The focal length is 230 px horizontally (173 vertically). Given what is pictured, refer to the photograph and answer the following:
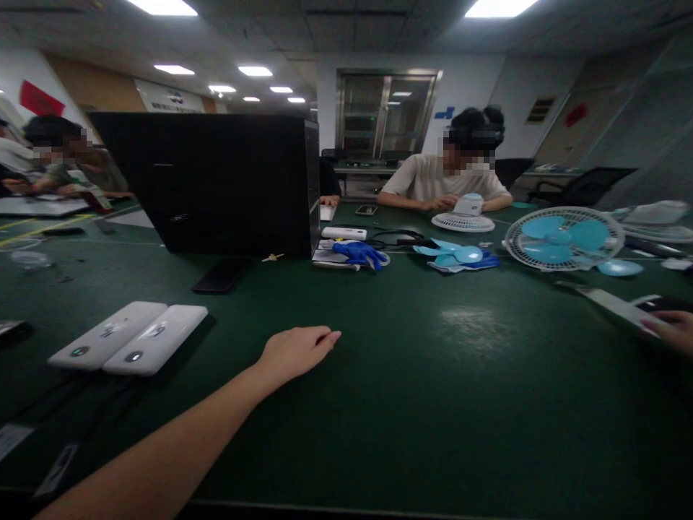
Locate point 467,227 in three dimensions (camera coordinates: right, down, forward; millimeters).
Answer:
(441, -158, 866)

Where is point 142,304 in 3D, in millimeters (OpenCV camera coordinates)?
(-374, 109, 407)

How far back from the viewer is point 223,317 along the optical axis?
0.425 metres

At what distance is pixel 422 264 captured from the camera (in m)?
0.627

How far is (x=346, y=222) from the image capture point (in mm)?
927

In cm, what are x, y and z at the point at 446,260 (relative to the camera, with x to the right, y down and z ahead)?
(26.8, 0.1, 63.9)

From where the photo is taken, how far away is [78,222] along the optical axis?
79.2cm

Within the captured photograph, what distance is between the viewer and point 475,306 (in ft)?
1.624

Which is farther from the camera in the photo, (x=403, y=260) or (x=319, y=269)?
(x=403, y=260)

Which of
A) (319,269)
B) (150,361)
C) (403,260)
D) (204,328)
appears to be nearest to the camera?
(150,361)

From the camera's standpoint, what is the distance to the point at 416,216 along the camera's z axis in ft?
3.389

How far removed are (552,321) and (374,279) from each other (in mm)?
349

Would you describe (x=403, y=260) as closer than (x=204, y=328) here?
No

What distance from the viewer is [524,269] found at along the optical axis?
641 mm

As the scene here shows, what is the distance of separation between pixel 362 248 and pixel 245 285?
1.010 ft

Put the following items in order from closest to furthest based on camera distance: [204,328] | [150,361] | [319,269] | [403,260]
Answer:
[150,361] → [204,328] → [319,269] → [403,260]

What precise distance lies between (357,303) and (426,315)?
0.450 ft

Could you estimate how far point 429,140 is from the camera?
501.6 cm

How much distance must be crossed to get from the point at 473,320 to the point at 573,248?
0.437 metres

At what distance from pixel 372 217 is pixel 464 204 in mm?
342

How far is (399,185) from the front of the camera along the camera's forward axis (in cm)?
120.6

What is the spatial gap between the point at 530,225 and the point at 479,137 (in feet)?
1.801
